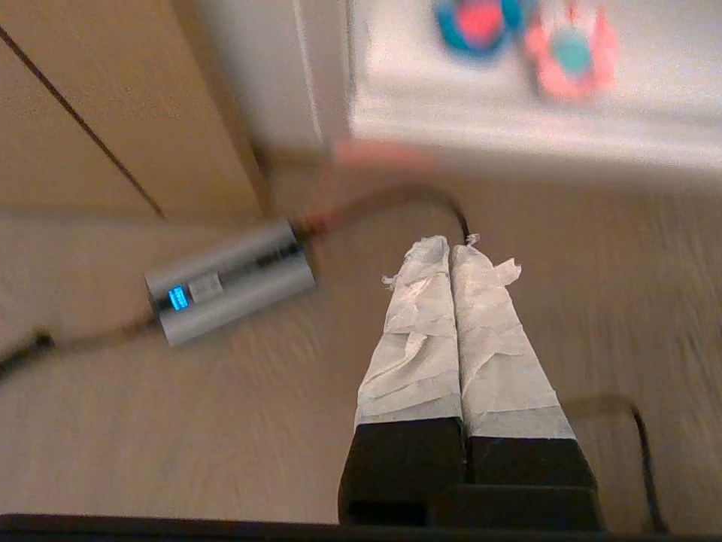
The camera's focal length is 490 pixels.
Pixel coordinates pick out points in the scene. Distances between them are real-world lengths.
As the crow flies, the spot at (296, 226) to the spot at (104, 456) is 16 inches.
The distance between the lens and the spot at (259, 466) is 26 inches.
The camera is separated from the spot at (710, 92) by 30 inches.
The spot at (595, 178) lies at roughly 31 inches from the camera.
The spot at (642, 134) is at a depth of 29 inches.
